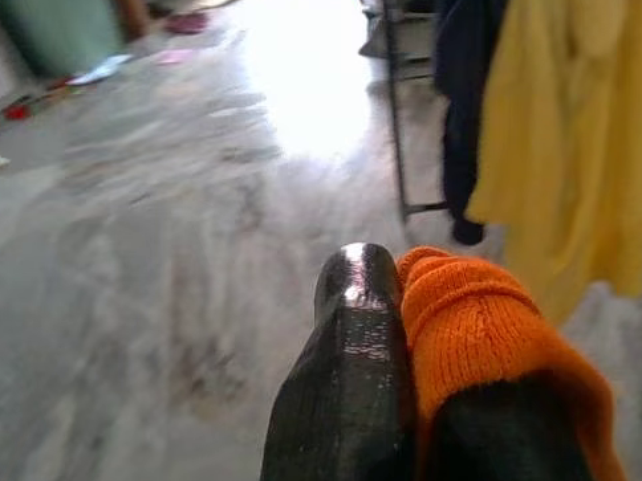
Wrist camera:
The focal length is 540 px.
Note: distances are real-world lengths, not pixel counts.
distance the spot at (268,232) to the spot at (438,282): 47.3 in
distance the spot at (471,384) to the spot at (333,239): 45.6 in
distance the spot at (137,408) to the spot at (545,54): 33.6 in
distance from camera to the spot at (268,232): 49.8 in
the spot at (545,54) depth: 18.5 in
